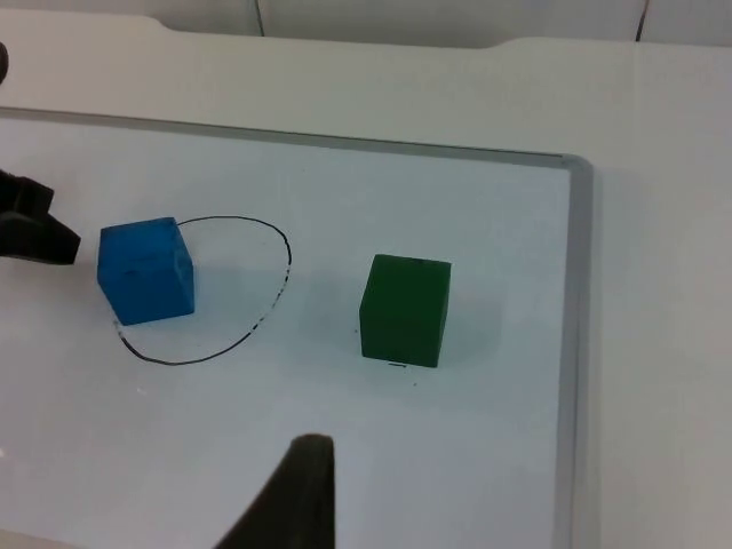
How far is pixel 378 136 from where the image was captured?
1.997 ft

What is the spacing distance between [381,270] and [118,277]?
166 millimetres

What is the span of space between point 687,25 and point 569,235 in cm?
30.5

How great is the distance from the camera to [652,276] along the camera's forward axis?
485 millimetres

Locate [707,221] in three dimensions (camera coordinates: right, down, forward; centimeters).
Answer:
(25.2, -5.4, 51.7)

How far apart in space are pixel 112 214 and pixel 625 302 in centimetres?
39.0

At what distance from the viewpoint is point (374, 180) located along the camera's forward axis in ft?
1.857

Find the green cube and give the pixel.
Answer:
(406,310)

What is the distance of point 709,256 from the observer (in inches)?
19.41

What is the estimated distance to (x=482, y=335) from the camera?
17.97 inches

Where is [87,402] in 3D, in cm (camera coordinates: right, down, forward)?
(-17.4, 6.8, 44.1)

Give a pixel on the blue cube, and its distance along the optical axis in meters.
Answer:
[144,271], 0.443 meters

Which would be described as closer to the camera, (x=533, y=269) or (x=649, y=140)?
(x=533, y=269)

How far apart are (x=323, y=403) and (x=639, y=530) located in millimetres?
189

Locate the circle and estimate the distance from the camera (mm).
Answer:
[280, 257], 514 mm

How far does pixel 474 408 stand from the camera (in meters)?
0.421

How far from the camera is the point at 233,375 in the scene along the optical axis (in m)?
0.447

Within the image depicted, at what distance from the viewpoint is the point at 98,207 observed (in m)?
0.563

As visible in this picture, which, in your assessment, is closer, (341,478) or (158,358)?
(341,478)

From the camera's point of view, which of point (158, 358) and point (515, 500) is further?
point (158, 358)
